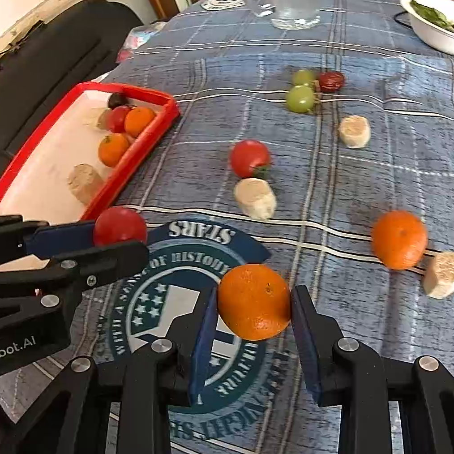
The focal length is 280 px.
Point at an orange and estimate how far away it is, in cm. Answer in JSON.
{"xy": [255, 301], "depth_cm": 11.1}
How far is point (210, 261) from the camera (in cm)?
19.1
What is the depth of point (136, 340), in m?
0.171
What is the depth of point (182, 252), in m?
0.197
